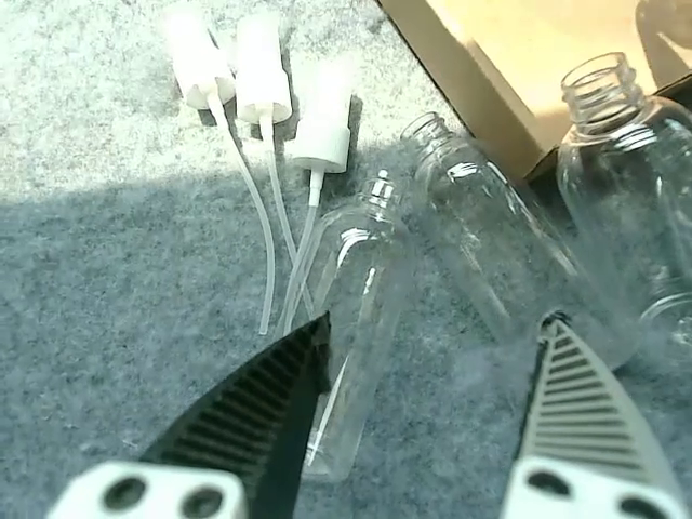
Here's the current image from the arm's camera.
Q1. Does the camera see the spot at (212, 447) from a shorter distance than the spot at (598, 54)? (yes/no)
A1. yes

Q2. How far is the spot at (488, 167) from where the picture was taken, in millimetres? Use a full sentence.
A2. The picture puts the spot at (488, 167) at a depth of 203 mm.

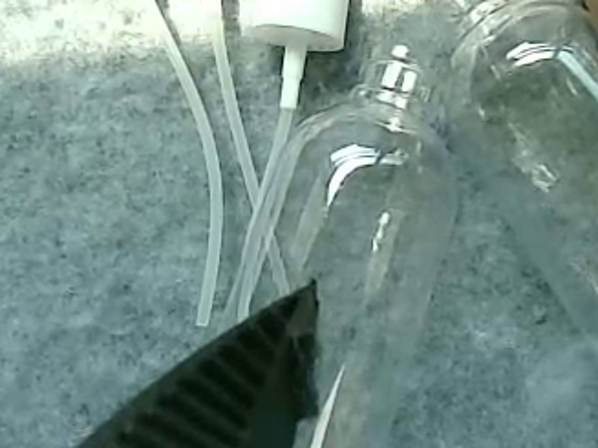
Q3. How far is the spot at (57, 291) from where the picture was taken, in millimetres? Use a full sentence.
A3. The picture puts the spot at (57, 291) at a depth of 211 mm.

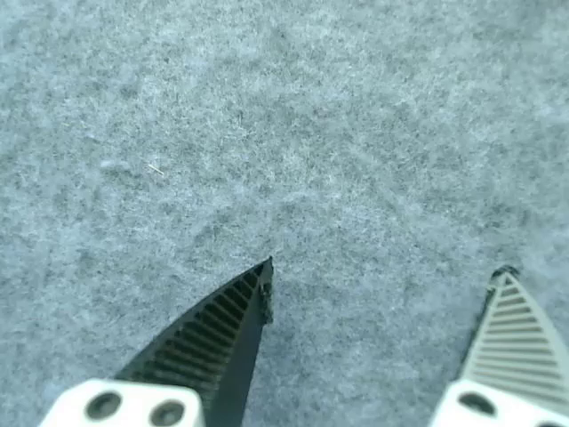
Q4. How far is the spot at (156, 319) from where the picture was taken, in millimetres? Use a full sentence.
A4. The picture puts the spot at (156, 319) at a depth of 139 mm.

